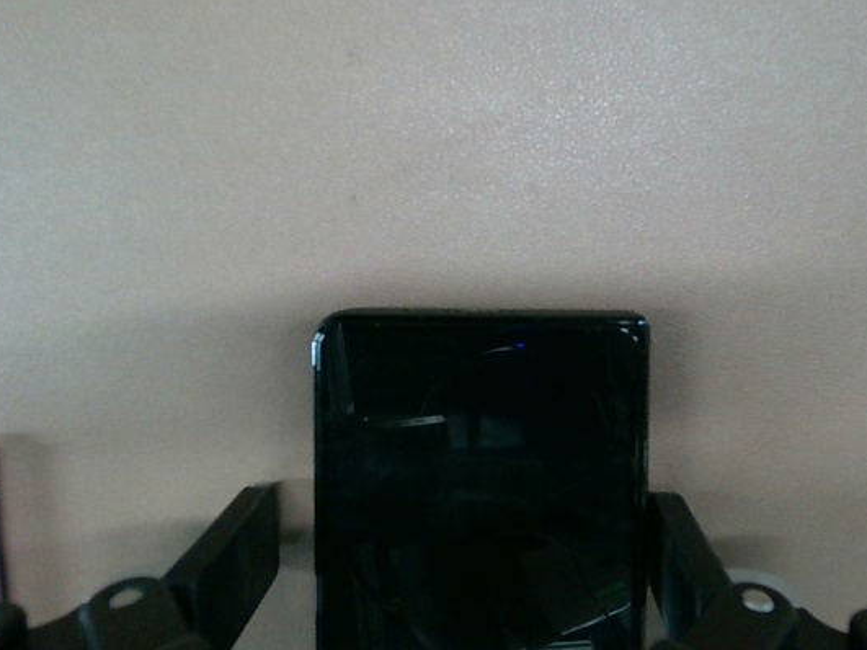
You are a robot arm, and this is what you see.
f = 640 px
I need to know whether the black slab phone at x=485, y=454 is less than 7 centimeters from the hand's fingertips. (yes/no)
Yes
